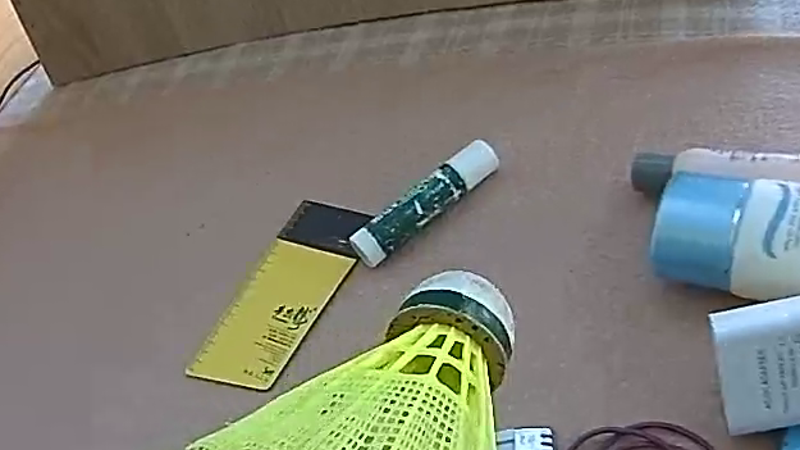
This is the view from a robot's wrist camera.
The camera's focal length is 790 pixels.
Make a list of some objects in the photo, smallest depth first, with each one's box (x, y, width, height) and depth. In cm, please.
1. blue plastic lid: [649, 173, 102, 117]; 25.2 cm
2. green glue stick: [349, 140, 150, 128]; 32.2 cm
3. yellow black card: [187, 200, 182, 190]; 34.2 cm

